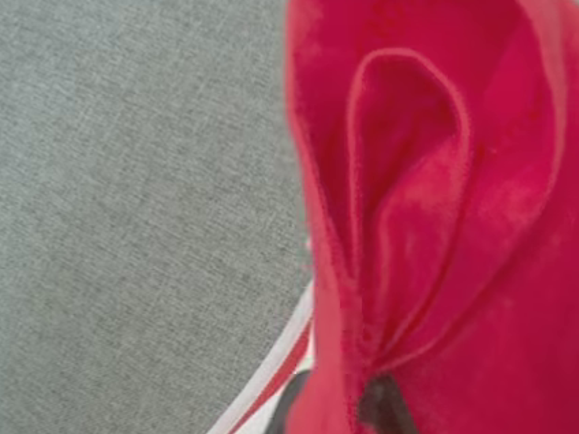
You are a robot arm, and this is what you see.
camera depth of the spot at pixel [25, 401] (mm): 206
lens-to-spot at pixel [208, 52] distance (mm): 227
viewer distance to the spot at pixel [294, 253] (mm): 188
